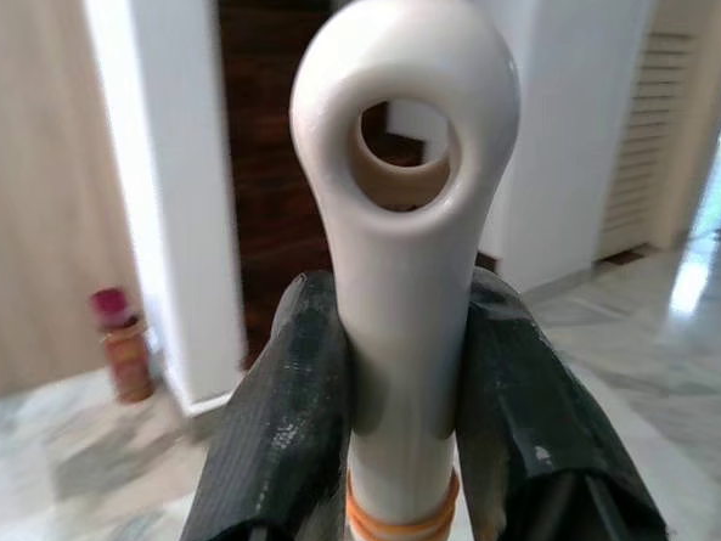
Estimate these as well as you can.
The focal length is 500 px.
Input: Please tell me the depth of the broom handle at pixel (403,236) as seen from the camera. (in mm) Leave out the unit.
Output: 63
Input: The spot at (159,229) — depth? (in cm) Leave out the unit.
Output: 95.3
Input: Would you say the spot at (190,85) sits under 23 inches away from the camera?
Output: no
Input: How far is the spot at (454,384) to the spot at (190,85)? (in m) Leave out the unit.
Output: 0.948
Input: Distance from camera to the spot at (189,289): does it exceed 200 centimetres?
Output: no
